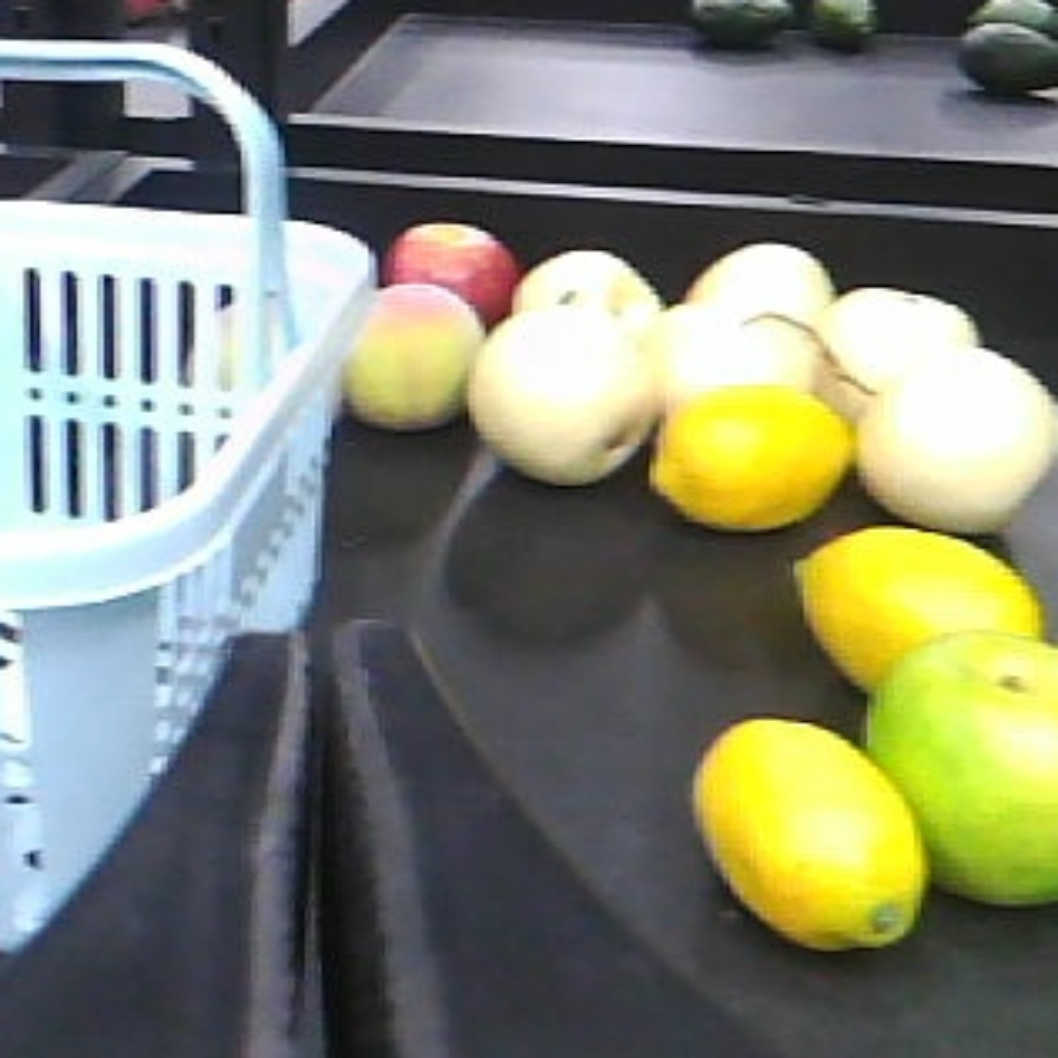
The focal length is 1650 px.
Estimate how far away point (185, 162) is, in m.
1.05
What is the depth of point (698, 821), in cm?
55.3
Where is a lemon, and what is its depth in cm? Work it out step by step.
Location: (751, 457)
Endpoints: (654, 458), (848, 458)
Size in the image = 848 - 654 = 194 px
True size ≈ 8.6 cm
Distance from the camera = focal length × true size / size in the image = 1650 × 8.6 / 194 = 73.1 cm
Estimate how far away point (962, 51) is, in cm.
145.9
